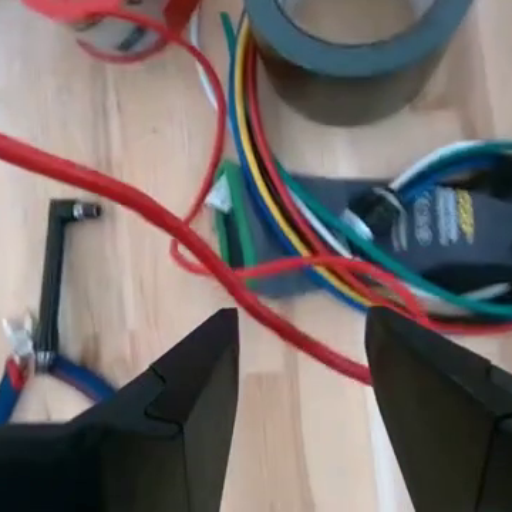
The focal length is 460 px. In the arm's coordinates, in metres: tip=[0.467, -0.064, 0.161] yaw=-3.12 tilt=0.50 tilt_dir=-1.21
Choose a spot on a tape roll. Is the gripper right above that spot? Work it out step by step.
Tape roll: at (350, 59)
Spot straight below the gripper: (324, 315)
Error right in the picture ≈ 0.015 m
Error up in the picture ≈ 0.110 m
Picture right, in the arm's axes = (cos(yaw), sin(yaw)) = (cos(-3.12), sin(-3.12)) = (-1.000, -0.022)
Picture up, in the arm's axes = (-sin(yaw), cos(yaw)) = (0.022, -1.000)
Move = error right × picture right + error up × picture up = 0.015 × (-1.000, -0.022) + 0.110 × (0.022, -1.000) = (-0.013, -0.110) m
Target = tip + move = (0.467, -0.064) + (-0.013, -0.110) = (0.454, -0.174) m
Length of the move = √((-0.013)² + (-0.110)²) = 0.111 m
Lined up (within 0.02 m)? 0.111 ≥ 0.02, so no
